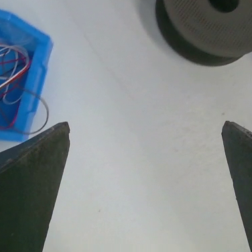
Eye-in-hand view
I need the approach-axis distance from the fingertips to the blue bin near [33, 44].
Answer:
Approximately 194 millimeters.
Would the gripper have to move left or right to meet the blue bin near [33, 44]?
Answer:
Easy: left.
